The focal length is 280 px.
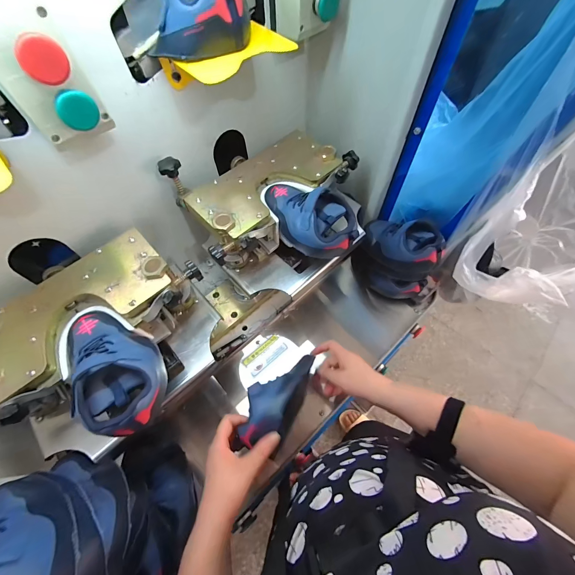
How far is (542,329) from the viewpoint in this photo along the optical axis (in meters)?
1.485

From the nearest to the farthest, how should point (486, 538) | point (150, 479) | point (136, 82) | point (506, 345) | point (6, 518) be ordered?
1. point (486, 538)
2. point (6, 518)
3. point (136, 82)
4. point (150, 479)
5. point (506, 345)

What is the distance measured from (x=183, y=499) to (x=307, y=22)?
0.784 metres

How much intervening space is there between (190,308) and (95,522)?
29.6 cm

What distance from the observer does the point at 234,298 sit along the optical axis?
0.651 meters

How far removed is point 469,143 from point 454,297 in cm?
34.8

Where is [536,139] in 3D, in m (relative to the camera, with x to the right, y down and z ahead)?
(0.328, -0.195, 0.365)

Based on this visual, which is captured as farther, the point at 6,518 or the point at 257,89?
the point at 257,89

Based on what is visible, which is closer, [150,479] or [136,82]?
[136,82]

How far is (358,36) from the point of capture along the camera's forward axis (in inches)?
17.85

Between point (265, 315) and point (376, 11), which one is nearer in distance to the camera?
point (376, 11)

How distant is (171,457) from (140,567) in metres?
0.149

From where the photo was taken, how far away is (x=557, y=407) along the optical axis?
51.49 inches

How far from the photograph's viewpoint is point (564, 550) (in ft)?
0.570

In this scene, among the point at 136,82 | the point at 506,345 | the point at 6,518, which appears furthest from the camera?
the point at 506,345

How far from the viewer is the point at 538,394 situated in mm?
1340

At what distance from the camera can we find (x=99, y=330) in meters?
0.386

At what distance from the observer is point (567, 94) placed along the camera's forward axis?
12.59 inches

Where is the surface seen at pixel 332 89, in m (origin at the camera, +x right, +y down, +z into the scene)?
(0.090, -0.393, 0.551)

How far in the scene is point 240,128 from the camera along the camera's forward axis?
1.805 feet

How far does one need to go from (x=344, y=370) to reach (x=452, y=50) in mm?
482

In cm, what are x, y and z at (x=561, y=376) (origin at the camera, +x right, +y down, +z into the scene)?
(125.9, 40.8, 127.0)

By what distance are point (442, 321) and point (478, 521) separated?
143.2cm
